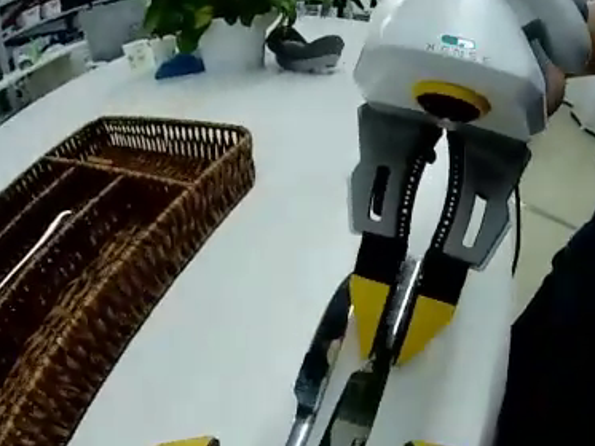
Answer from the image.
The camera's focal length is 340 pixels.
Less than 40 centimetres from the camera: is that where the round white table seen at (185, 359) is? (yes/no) yes
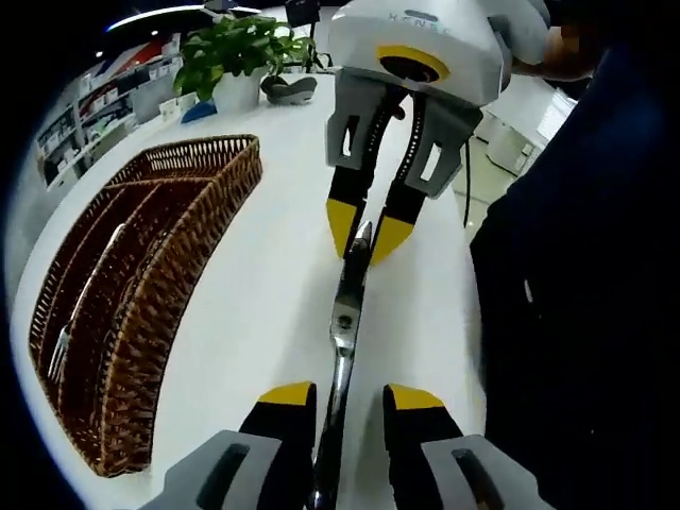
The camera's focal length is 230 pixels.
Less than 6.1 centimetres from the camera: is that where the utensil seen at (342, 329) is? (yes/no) no
